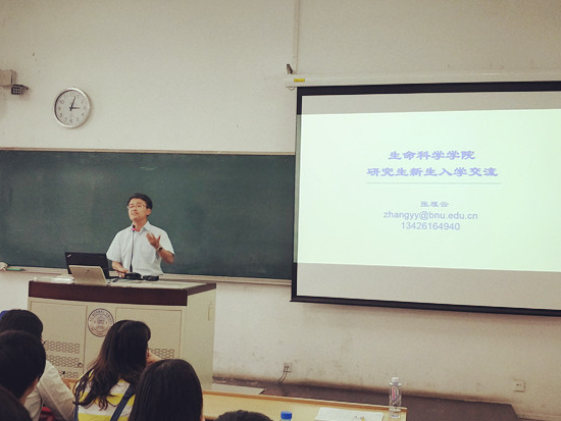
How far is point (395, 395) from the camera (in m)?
3.10
